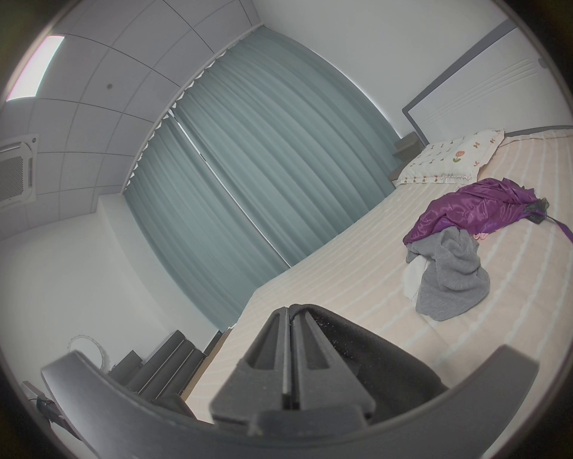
If you measured straight from the spot at pixel (222, 230) to the spot at pixel (373, 182) with a ruler, what would you get?
Approx. 1.62 m
Which is nearer in depth, the spot at pixel (216, 183) or the spot at pixel (311, 100)?
The spot at pixel (311, 100)
Estimate how far from the lens the spot at pixel (414, 226) is.
Approx. 0.40 m
Of the spot at pixel (373, 182) and the spot at pixel (206, 186), which is a longer way from the camera?
The spot at pixel (206, 186)
What is the depth value of the spot at pixel (222, 230)?
Approx. 1.64 m
Find the depth of the spot at pixel (399, 163).
Approx. 1.25 m
Measure the spot at pixel (399, 163) to the spot at pixel (414, 226), straight line.
Approx. 1.29 m
